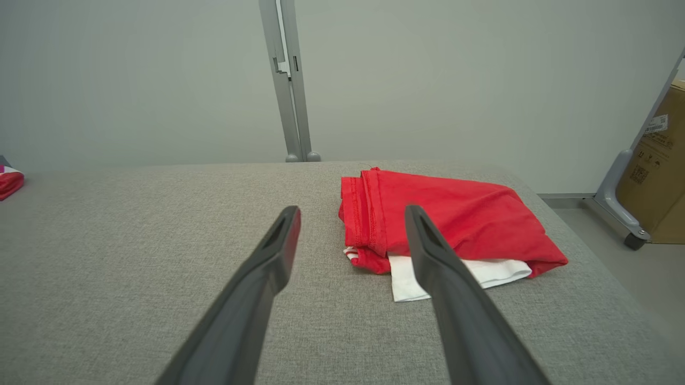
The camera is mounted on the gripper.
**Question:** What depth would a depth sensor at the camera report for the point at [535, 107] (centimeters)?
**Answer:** 64.5 cm or so.

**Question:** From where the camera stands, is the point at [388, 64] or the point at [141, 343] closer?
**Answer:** Closer: the point at [141, 343]

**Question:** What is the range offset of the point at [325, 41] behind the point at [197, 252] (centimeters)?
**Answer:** 31.2 cm farther.

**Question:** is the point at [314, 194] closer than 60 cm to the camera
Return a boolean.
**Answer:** true

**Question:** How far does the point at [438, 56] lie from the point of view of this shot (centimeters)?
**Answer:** The camera is 58.5 cm from the point at [438, 56].

